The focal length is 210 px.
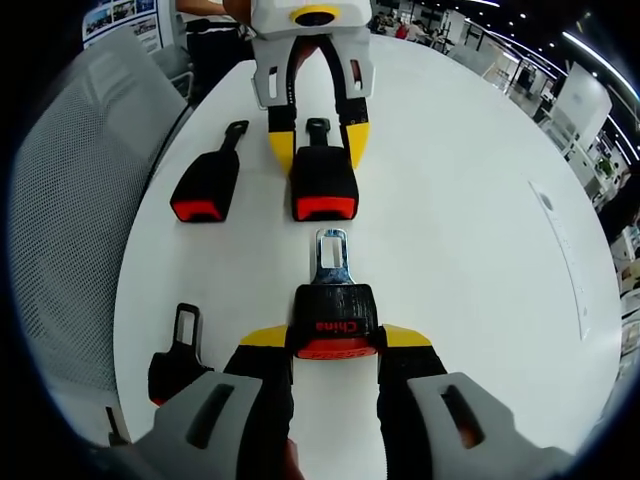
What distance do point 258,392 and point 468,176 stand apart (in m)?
0.31

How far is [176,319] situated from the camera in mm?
122

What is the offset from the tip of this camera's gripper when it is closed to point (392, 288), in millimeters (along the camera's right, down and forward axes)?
(45, -26, 26)

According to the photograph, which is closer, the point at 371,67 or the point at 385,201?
the point at 371,67

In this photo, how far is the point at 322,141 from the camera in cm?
20.5

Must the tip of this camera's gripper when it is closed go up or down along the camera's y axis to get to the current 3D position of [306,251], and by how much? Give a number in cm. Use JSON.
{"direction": "up", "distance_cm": 5.4}

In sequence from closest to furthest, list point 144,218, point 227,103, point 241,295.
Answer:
point 241,295 < point 144,218 < point 227,103

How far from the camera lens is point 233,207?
176mm

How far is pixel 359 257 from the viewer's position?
0.16 m

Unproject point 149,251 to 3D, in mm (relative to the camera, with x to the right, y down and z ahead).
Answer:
(-166, 10, 148)

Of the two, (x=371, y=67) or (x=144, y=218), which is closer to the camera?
(x=371, y=67)

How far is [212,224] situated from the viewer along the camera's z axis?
6.55 inches

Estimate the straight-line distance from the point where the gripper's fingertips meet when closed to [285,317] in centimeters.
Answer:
3.5

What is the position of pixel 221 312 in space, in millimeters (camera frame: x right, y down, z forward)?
(-75, 51, 133)

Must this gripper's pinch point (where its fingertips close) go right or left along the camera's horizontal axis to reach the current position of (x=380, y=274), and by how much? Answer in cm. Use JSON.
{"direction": "right", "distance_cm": 3.7}

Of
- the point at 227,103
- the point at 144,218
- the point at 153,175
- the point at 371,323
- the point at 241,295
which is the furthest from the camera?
the point at 227,103

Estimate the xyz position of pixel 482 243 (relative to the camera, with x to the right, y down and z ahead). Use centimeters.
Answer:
(16.3, 0.3, 18.0)

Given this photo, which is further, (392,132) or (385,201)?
(392,132)

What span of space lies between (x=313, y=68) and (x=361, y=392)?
0.56 m

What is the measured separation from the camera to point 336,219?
6.74 inches

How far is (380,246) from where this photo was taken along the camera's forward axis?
6.63 inches

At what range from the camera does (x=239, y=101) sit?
0.928ft

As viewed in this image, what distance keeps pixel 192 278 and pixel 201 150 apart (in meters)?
0.17

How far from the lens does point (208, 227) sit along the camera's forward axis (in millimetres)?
165

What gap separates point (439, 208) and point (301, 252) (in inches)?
5.76

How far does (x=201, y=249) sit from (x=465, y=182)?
302 millimetres
